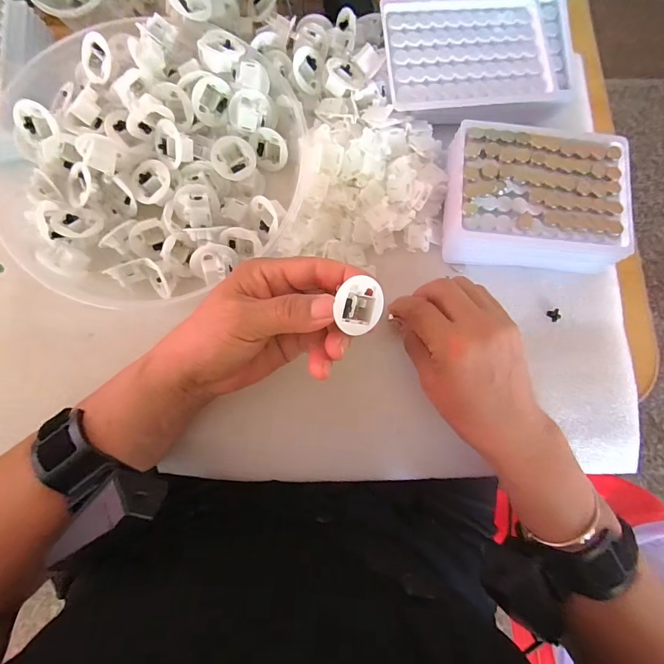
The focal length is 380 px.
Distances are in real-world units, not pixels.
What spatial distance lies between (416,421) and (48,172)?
333mm

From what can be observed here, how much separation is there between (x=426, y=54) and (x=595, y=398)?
0.984 feet

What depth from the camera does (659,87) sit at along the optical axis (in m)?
1.230

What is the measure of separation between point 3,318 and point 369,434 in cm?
29.2

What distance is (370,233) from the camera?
0.305 m

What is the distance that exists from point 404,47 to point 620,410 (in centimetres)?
33.0

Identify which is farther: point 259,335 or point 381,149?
point 381,149

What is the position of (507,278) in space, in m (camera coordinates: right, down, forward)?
(0.144, -0.044, 0.312)

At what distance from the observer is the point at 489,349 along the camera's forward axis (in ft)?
0.741

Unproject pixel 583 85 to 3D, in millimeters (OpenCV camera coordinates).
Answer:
(230, -225, 349)

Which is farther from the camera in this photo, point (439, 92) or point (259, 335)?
point (439, 92)

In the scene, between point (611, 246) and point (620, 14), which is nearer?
point (611, 246)

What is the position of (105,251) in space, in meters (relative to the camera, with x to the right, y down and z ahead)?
(-0.171, -0.061, 0.289)

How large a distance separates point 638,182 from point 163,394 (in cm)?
145.9

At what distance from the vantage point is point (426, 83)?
29.8 centimetres

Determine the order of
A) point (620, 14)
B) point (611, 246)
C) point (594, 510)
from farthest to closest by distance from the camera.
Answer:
point (620, 14) > point (611, 246) > point (594, 510)

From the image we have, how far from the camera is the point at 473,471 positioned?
0.267m

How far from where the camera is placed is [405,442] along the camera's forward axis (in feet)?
0.940

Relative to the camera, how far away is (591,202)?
280 mm

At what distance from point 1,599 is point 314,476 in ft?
0.650

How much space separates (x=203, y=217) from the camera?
288 millimetres

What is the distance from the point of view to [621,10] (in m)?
1.244

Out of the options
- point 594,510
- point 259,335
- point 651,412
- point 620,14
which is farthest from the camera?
point 620,14
